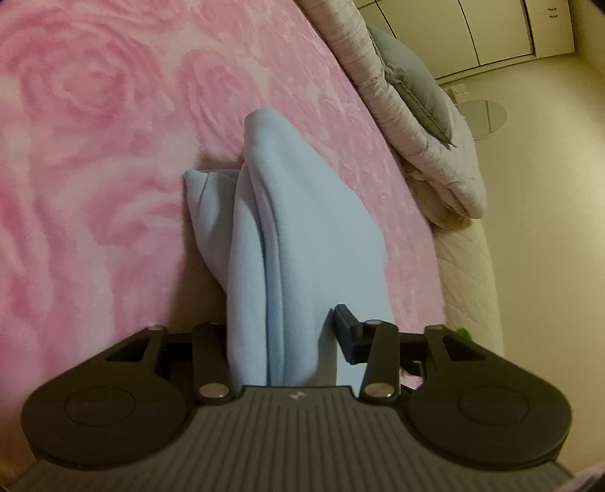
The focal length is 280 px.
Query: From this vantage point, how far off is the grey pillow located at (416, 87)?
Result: The camera is 0.705 m from the grey pillow located at (416, 87).
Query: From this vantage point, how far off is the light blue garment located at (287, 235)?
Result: The camera is 0.110 m from the light blue garment located at (287, 235).
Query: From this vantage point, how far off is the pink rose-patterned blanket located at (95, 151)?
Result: The camera is 0.095 m from the pink rose-patterned blanket located at (95, 151).
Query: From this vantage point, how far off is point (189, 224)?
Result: The camera is 0.137 m from point (189, 224).
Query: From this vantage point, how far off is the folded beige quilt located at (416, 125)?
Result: The camera is 0.765 m from the folded beige quilt located at (416, 125).
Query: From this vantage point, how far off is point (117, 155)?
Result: The camera is 0.106 m from point (117, 155).
